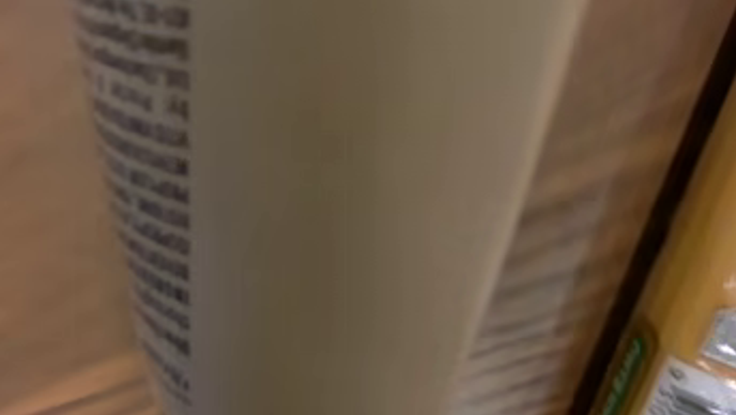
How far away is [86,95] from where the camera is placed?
14.2 centimetres

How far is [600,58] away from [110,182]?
0.357 feet

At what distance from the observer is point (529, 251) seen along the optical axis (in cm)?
16.7

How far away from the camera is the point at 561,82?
0.15 metres

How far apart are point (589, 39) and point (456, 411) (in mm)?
97

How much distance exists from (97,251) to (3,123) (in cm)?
3.6

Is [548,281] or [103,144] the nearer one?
[103,144]

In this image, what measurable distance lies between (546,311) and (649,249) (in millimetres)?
28

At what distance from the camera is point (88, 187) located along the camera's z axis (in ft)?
0.49

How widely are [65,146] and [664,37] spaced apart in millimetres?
130

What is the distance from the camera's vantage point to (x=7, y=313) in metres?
0.16

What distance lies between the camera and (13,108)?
0.14m

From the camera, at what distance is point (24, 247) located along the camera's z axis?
15.5cm

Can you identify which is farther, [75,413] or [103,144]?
[75,413]

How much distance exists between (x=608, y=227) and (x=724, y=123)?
33mm

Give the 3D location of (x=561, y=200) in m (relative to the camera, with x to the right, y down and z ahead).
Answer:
(0.043, -0.002, 0.163)

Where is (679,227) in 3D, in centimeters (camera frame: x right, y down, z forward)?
(7.0, 0.4, 16.5)

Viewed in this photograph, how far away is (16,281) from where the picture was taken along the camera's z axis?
159 millimetres

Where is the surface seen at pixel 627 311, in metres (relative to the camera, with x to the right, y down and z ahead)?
(0.062, 0.025, 0.177)

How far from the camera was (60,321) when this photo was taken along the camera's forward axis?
16.4 centimetres
